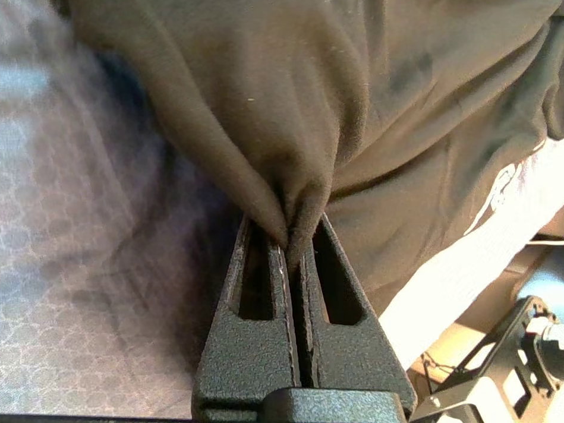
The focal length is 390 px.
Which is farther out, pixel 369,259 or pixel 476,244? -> pixel 476,244
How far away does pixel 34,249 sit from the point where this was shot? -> I'd say 11.6 cm.
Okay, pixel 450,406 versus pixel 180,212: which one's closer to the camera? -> That's pixel 180,212.
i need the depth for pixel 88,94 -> It's 12.1 cm away.
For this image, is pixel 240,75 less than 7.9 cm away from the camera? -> No
